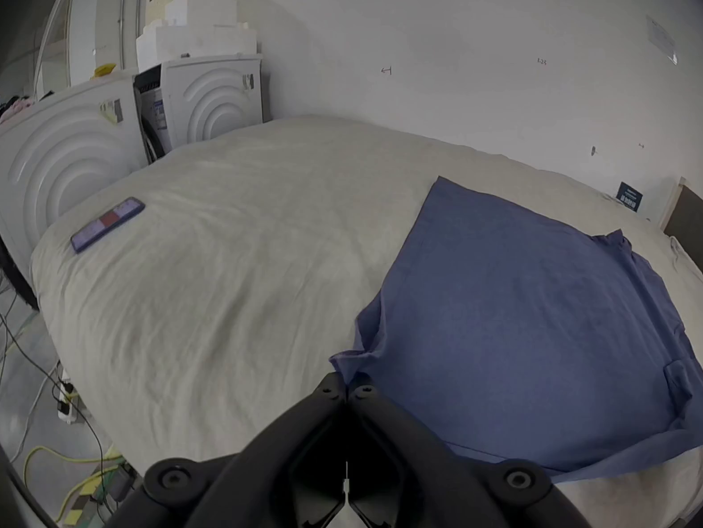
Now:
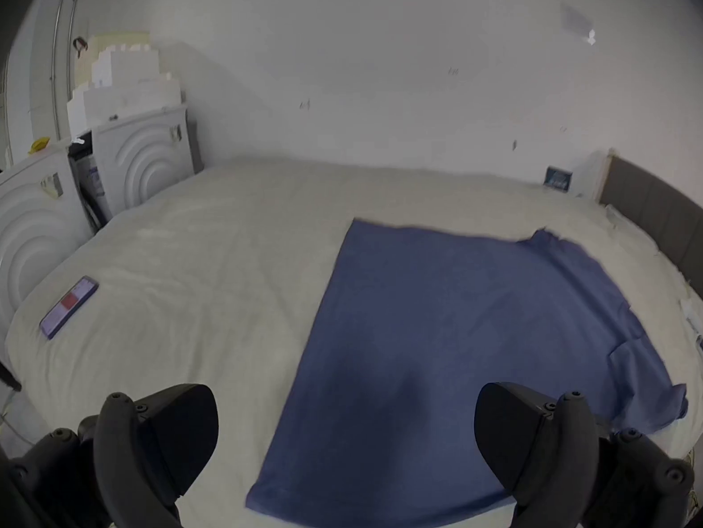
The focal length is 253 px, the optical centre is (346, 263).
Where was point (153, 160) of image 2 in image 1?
[222, 103]
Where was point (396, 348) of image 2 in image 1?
[482, 316]
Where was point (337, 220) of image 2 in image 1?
[418, 178]
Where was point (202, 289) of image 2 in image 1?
[263, 219]
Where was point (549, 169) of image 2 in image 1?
[622, 185]
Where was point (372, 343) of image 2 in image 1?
[457, 305]
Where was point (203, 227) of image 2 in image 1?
[271, 164]
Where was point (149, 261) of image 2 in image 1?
[206, 189]
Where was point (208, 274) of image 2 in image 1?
[273, 206]
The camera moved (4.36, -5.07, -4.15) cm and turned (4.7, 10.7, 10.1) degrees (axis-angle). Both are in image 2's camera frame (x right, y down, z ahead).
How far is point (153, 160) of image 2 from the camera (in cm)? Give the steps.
In image 1: (222, 103)
Lens distortion: too large to triangulate
Depth by eye ≈ 80.2 cm
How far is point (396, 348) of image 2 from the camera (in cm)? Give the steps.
In image 1: (482, 316)
Lens distortion: too large to triangulate
Depth by eye ≈ 29.3 cm
